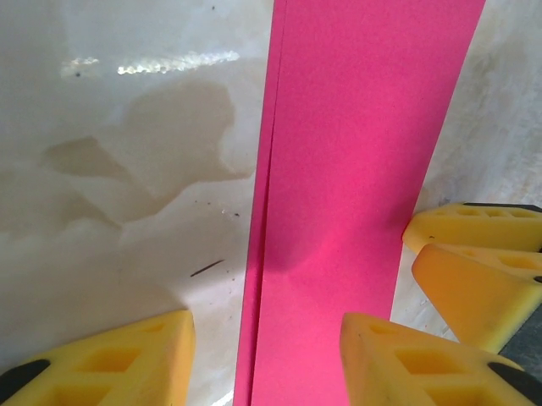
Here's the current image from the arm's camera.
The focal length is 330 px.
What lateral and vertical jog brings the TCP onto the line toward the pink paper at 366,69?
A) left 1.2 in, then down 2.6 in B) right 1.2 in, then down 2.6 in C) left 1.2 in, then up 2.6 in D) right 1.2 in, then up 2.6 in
D
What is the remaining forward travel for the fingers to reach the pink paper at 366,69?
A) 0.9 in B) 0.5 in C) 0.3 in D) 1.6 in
D
